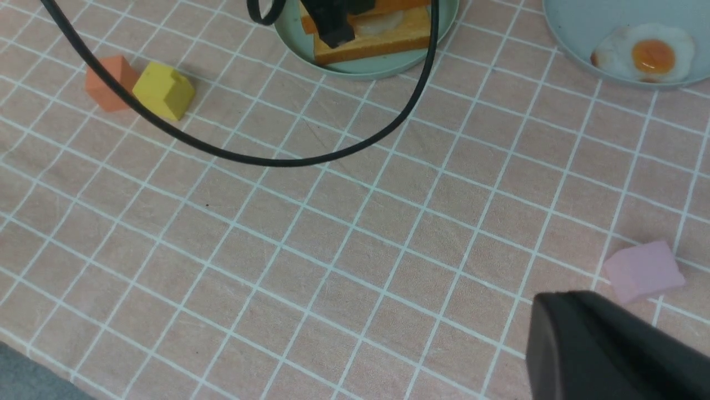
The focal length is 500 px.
Query: How much farther from the viewer is point (581, 54) than point (334, 42), in millimeters? A rough figure will do. Digits only.
Result: 101
Query: Estimate the camera's range to point (660, 261). [millimeters] A rough figure will do. Digits only.
Result: 358
Query: Distance from camera to point (170, 290): does it exceed 1000 mm? Return a boolean.
Result: False
Query: Where along the depth axis is point (509, 294), counting from the camera, in millimeters? A rough figure will do. Digits only.
Result: 394
Query: What distance separates point (111, 127) from the camera, in millimeters? A rough figure will do. Digits only.
Result: 494
